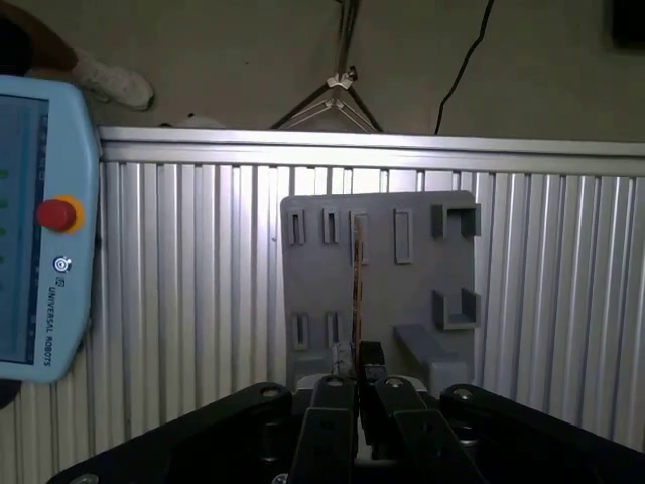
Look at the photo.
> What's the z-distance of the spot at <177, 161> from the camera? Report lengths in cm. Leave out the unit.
41.8
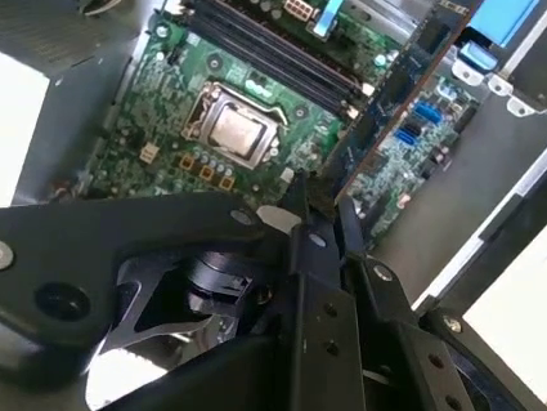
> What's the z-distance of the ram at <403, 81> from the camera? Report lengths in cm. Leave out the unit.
14.8
